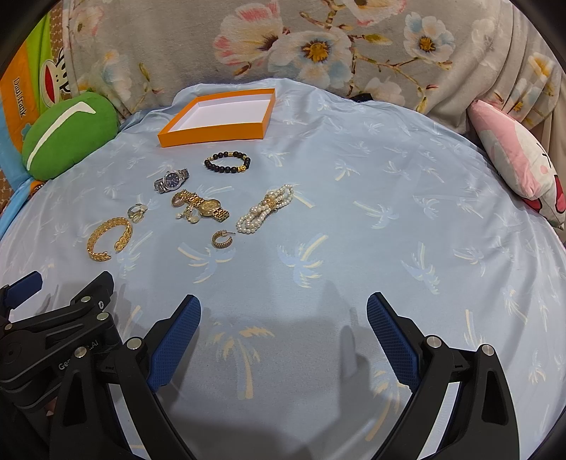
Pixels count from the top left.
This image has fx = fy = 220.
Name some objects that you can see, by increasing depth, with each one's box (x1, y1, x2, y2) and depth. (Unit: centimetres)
1. gold hoop earring: [86, 217, 133, 261], 17.4 cm
2. floral blanket: [0, 79, 566, 460], 18.6 cm
3. gold wristwatch: [172, 190, 229, 222], 20.5 cm
4. silver ring: [127, 203, 148, 223], 20.7 cm
5. pearl bracelet: [236, 184, 294, 234], 20.9 cm
6. silver wristwatch: [154, 168, 189, 194], 23.7 cm
7. black bead bracelet: [204, 151, 250, 173], 27.5 cm
8. orange box: [158, 88, 275, 147], 41.1 cm

